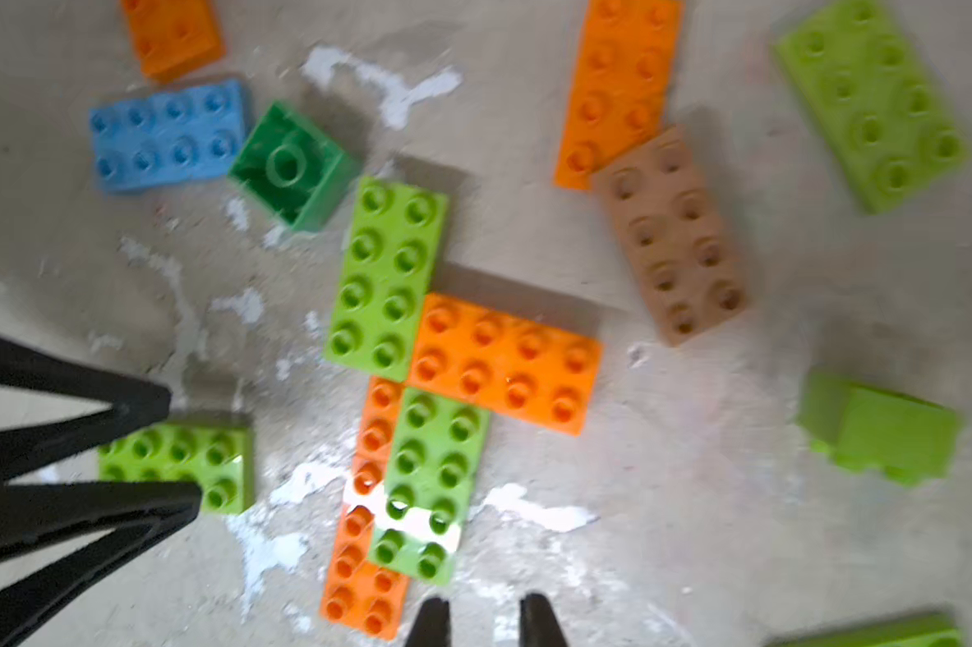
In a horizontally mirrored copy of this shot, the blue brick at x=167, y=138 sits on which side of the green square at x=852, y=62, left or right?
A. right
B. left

A

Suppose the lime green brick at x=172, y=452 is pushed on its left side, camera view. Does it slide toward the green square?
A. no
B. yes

B

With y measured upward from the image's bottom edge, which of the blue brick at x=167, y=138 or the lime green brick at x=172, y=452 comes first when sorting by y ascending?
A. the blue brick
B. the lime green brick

B

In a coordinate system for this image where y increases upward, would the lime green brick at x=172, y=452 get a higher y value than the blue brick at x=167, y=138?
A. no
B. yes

A

